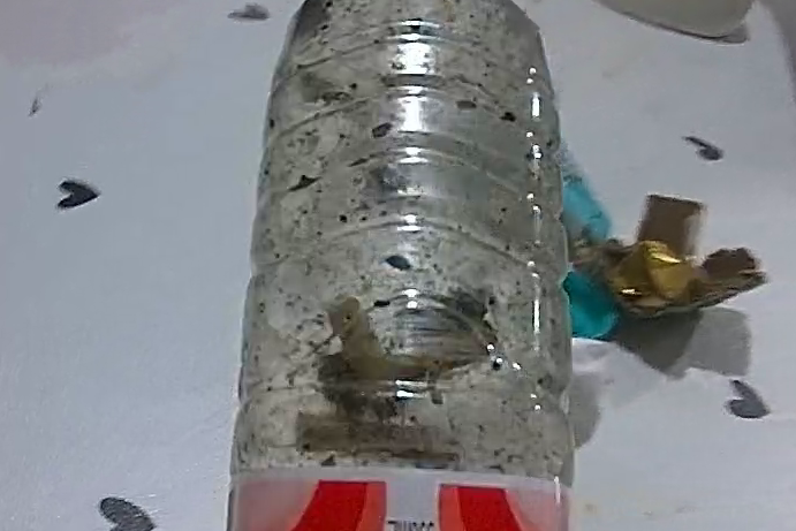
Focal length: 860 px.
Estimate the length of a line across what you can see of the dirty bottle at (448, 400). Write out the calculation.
Physical span ≈ 4.9 cm
Edge pixels: (240, 393), (565, 404)
Span in the image = √((565 - 240)² + (404 - 393)²) = 325 px
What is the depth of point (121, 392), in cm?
37.7
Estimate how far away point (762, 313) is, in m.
0.501
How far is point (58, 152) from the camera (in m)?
0.476
